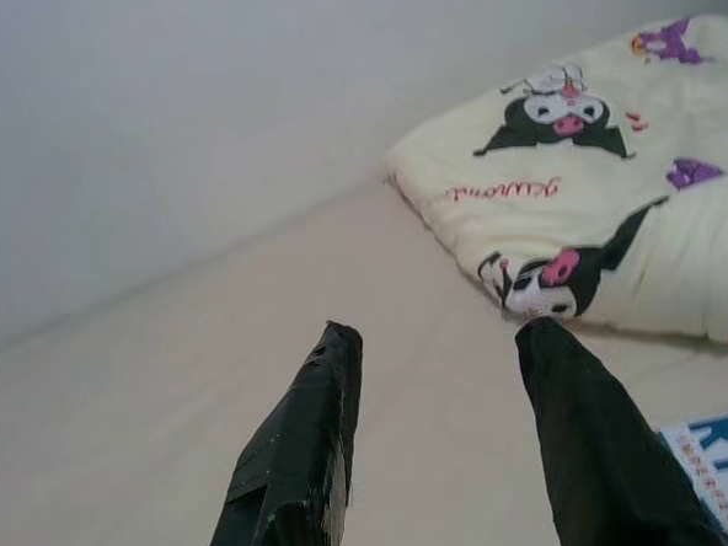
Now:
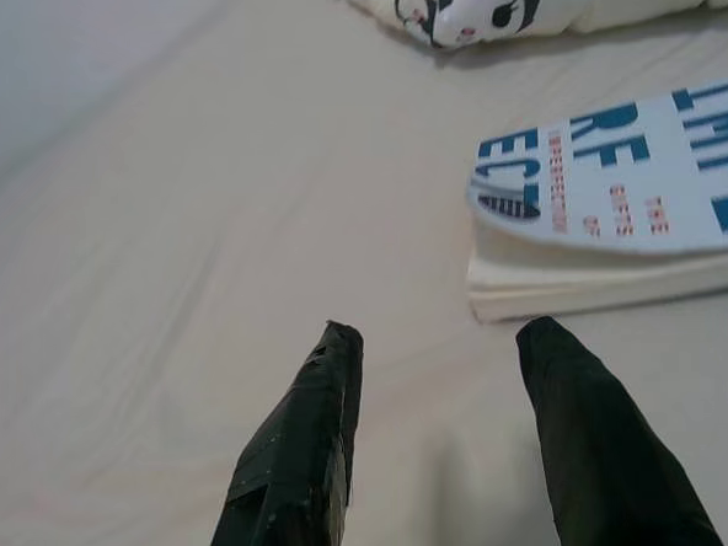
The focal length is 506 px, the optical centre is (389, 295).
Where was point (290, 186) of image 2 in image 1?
[379, 388]
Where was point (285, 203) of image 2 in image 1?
[374, 402]
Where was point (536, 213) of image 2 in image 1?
hidden
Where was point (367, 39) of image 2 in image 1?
[450, 276]
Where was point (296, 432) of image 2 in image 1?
on the gripper
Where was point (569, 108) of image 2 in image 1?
hidden
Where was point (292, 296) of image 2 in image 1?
[373, 487]
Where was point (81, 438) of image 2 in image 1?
out of view
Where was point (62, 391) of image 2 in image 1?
[166, 518]
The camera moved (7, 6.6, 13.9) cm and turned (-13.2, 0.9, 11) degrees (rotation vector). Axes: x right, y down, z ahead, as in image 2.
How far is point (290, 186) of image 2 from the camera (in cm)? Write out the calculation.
Match in image 1: (379, 388)
Lens distortion: small
With the camera's turn undone = (379, 388) rotated by (13.2, -0.9, -11) degrees = (378, 272)
Disparity in x = 378 - 290 = 88 px
Pixels from centre = 378 - 389 = -11 px
Depth = (focal length * move right - pixels from centre * move ahead) / disparity = (506 * 7 - (-11) * 13.9) / 88 = (3542 - (-152.9)) / 88 = 3694.9 / 88 = 42.0 cm
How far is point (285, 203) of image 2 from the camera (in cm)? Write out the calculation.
Match in image 1: (374, 402)
Lens distortion: small
With the camera's turn undone = (374, 402) rotated by (13.2, -0.9, -11) degrees = (376, 286)
Disparity in x = 376 - 285 = 91 px
Pixels from centre = 376 - 389 = -13 px
Depth = (focal length * move right - pixels from centre * move ahead) / disparity = (506 * 7 - (-13) * 13.9) / 91 = (3542 - (-180.7)) / 91 = 3722.7 / 91 = 40.9 cm
